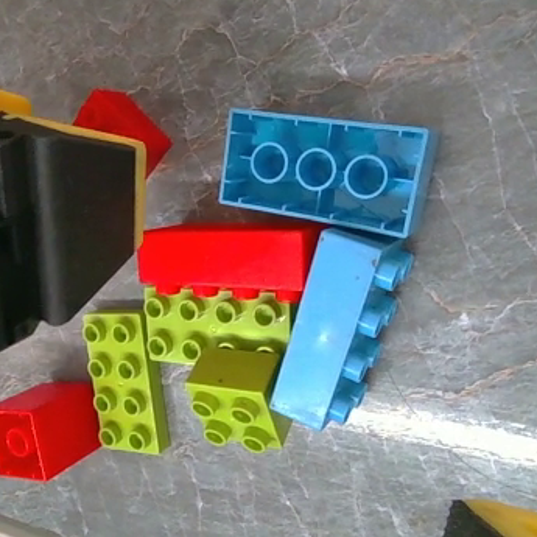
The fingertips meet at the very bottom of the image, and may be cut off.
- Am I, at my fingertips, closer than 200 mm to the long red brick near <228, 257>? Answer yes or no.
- yes
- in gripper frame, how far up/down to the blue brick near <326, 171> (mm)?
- 24 mm up
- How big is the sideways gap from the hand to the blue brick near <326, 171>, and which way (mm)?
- 44 mm to the right
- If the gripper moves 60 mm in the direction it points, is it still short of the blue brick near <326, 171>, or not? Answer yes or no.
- yes
